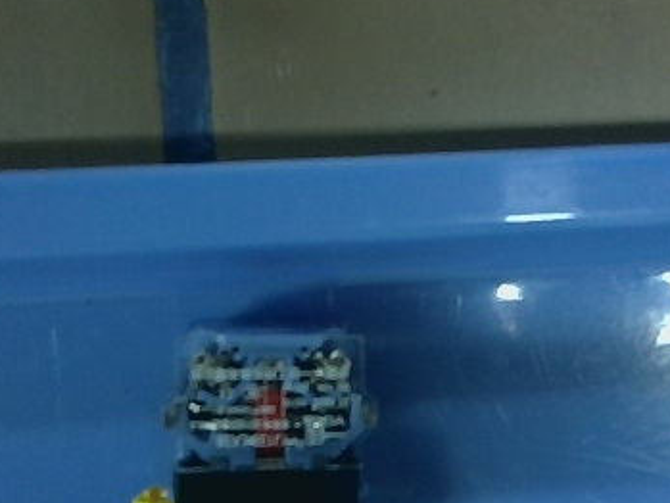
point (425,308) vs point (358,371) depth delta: 26 millimeters
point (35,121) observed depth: 173 millimeters
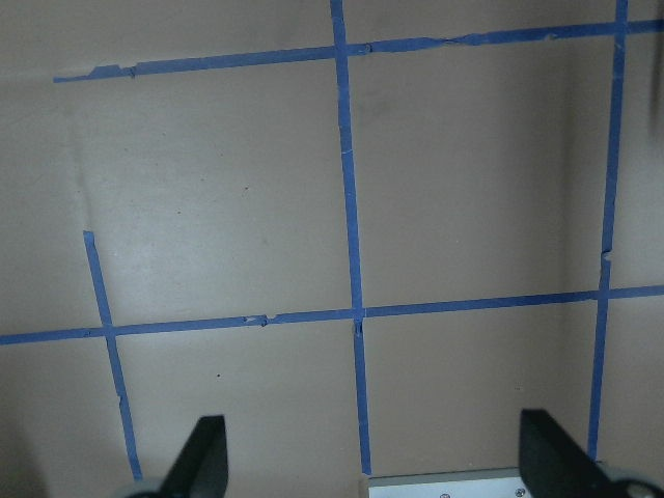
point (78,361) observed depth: 483 millimeters
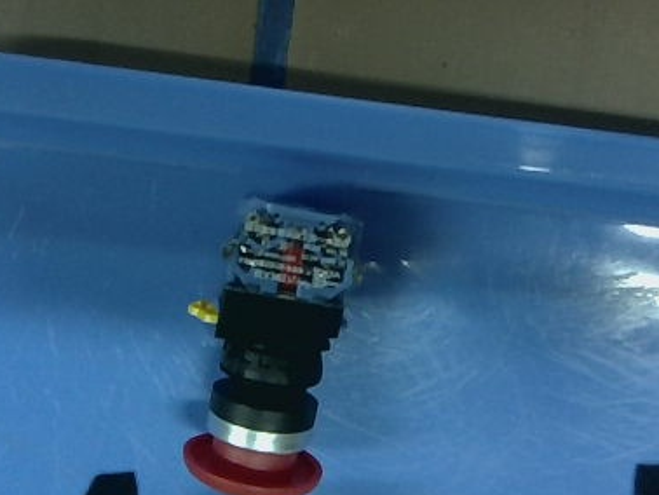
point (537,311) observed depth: 244 millimeters
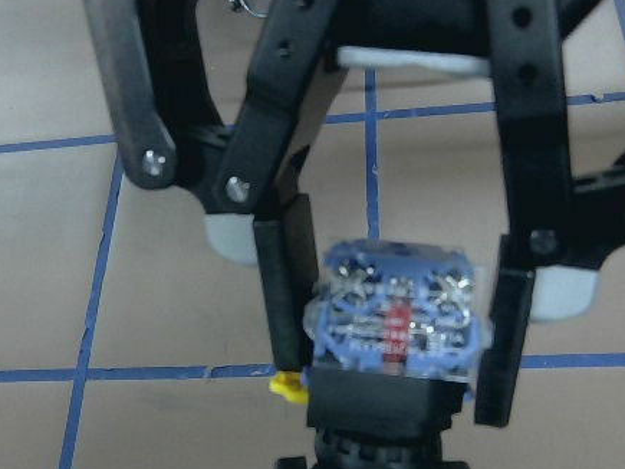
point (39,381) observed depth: 536 millimeters
